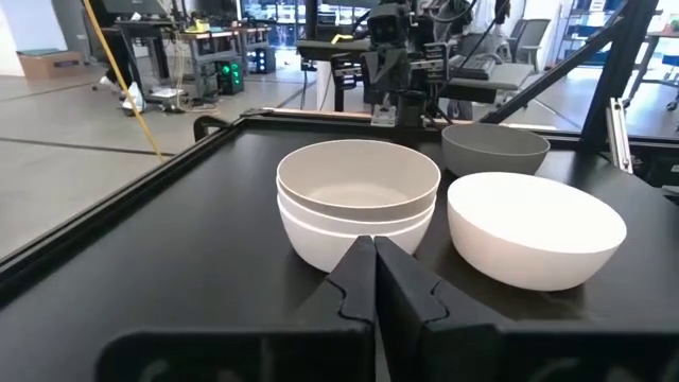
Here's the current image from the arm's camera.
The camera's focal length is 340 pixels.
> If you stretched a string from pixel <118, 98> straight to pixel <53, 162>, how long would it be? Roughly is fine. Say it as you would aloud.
Two hundred thirty-five centimetres
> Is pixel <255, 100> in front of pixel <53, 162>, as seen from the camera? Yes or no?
No
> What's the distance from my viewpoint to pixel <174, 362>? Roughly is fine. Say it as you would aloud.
Four centimetres
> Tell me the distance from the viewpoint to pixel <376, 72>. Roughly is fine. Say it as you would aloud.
Forty-nine centimetres
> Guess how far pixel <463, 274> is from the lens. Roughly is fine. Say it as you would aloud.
Thirty-three centimetres
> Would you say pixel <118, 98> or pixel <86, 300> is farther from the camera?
Pixel <118, 98>
